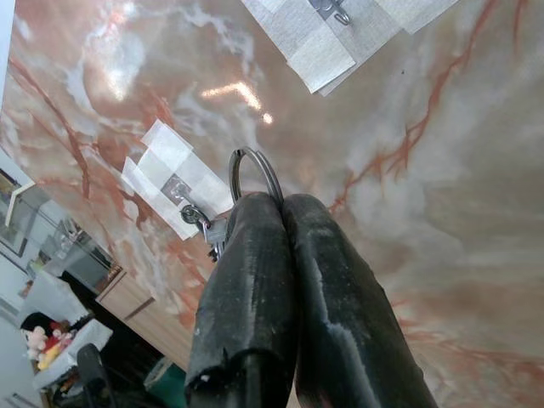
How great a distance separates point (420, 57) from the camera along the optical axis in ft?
0.621

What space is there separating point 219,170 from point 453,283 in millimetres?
205

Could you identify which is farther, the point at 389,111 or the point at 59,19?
the point at 59,19

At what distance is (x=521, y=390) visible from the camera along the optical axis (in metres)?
0.269

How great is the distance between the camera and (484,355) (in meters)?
0.268

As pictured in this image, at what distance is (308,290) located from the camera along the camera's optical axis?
6.2 centimetres

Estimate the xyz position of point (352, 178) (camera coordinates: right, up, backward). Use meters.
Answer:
(0.059, 0.014, -0.244)

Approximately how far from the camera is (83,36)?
29.7 cm

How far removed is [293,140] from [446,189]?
10.8 cm

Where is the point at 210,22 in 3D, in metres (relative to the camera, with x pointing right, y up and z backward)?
(-0.041, 0.122, -0.236)

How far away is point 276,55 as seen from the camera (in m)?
0.226

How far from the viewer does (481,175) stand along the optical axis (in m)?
0.204

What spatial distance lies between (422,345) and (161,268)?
29.8 cm

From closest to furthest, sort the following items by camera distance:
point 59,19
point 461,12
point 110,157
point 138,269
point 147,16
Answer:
point 461,12, point 147,16, point 59,19, point 110,157, point 138,269

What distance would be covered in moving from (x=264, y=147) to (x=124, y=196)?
0.656ft

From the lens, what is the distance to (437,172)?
0.706 feet

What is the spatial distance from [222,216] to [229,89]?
12.1 cm

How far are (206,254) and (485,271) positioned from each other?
0.836ft

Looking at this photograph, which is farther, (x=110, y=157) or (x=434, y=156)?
(x=110, y=157)

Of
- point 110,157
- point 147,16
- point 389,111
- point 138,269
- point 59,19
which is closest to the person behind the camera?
point 389,111

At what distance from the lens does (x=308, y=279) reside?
63 millimetres

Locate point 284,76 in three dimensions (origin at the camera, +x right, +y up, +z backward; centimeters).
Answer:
(1.0, 8.3, -23.1)
